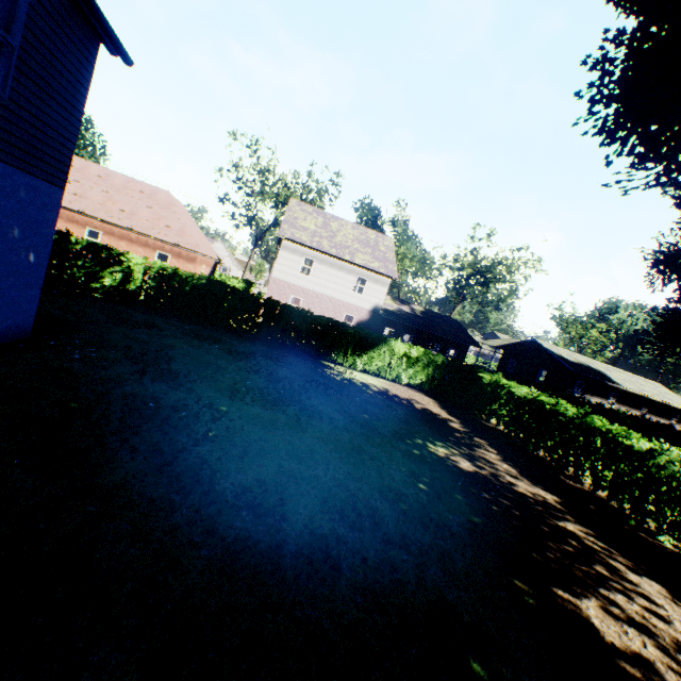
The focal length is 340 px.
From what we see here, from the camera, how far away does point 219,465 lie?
5457 millimetres

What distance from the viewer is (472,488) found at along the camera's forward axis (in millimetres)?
7898

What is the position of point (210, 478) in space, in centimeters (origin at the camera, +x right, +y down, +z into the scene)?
(-193, 205, 505)

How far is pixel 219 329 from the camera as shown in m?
17.0

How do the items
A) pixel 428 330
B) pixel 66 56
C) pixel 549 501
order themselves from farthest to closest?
pixel 428 330, pixel 549 501, pixel 66 56

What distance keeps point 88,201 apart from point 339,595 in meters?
32.6

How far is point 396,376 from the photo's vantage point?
1831 cm

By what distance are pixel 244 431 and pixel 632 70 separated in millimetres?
10619

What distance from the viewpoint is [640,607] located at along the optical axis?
17.9 feet

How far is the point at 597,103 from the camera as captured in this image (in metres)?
7.31

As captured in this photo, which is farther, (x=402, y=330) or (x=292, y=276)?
(x=402, y=330)

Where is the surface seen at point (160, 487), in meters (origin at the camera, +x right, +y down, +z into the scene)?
(-2.39, 1.95, 4.50)

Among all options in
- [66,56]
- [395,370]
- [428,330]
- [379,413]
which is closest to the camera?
[66,56]

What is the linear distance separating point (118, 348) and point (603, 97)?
1346cm

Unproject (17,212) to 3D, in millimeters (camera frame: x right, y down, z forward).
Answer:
(-6206, -2464, 6543)

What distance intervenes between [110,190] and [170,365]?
2676 centimetres

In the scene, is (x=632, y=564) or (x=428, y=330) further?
(x=428, y=330)

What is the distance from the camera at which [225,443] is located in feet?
20.4

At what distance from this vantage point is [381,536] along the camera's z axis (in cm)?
504

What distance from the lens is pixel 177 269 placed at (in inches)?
619

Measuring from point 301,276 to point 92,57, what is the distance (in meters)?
22.3

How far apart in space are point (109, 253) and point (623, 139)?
17982 mm

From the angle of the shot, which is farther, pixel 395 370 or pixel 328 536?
pixel 395 370
